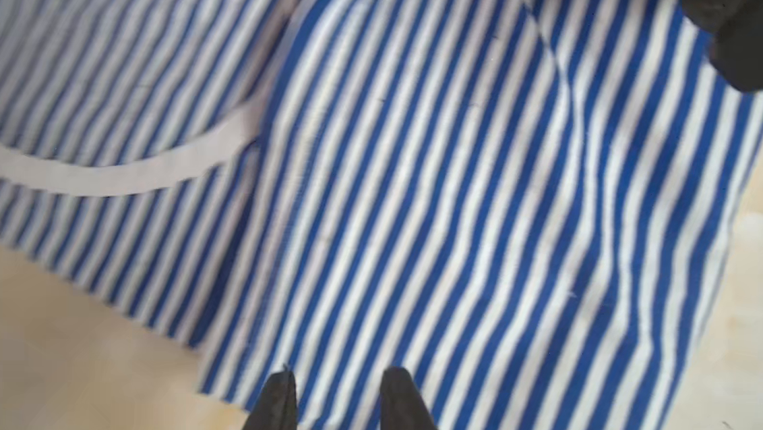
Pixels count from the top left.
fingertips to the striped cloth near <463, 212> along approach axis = 8.5 cm.
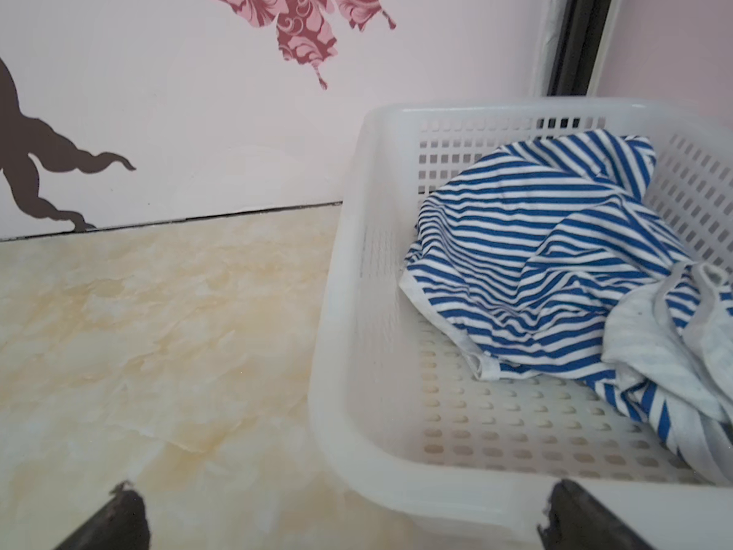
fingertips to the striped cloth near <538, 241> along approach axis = 23.8 cm.
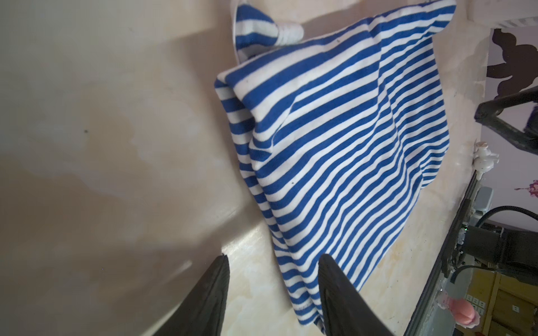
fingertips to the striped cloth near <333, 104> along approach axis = 4.6 cm.
